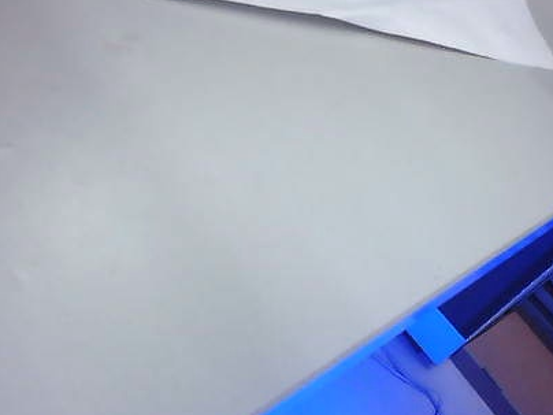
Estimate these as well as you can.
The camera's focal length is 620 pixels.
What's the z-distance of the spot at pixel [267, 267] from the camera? about 20.7 cm
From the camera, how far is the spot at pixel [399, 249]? about 22.9 cm
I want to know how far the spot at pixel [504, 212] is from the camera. about 26.1 cm
